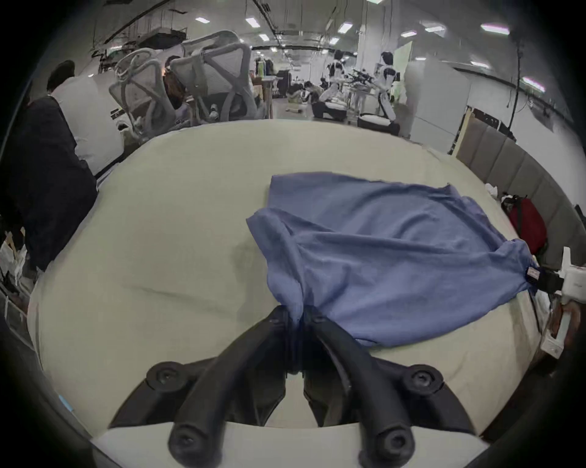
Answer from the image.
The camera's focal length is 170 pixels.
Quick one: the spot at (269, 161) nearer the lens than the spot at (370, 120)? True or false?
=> True
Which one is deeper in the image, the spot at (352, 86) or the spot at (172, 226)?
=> The spot at (352, 86)
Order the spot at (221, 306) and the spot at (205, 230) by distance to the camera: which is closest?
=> The spot at (221, 306)
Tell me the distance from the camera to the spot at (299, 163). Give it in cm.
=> About 40.6 centimeters
